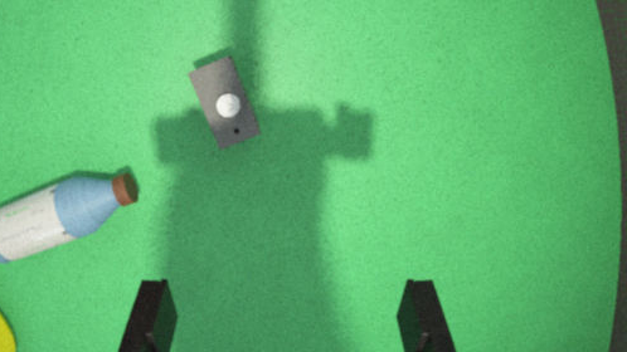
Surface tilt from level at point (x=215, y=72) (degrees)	0°
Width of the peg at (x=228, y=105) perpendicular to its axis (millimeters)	18 millimeters
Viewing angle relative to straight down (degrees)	19°
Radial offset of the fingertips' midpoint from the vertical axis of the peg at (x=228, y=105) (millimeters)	46 millimeters
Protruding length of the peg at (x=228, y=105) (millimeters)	8 millimeters
